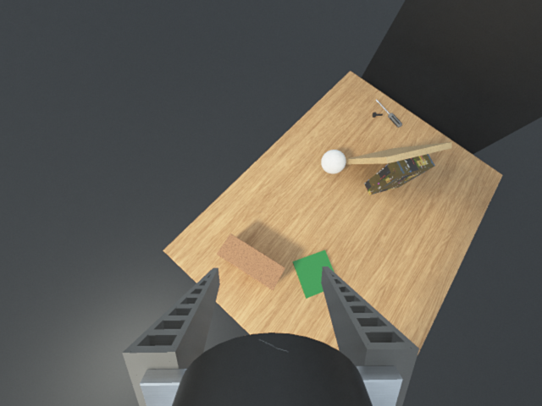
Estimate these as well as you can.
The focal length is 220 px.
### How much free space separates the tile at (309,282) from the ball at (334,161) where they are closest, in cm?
18

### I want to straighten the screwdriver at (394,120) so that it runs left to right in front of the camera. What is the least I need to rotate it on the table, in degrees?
57

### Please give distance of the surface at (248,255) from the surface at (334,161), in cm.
28

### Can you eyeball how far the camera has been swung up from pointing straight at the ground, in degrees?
20

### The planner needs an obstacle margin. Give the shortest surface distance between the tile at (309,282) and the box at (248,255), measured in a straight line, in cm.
3

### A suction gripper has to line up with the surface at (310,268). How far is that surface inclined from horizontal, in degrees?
0

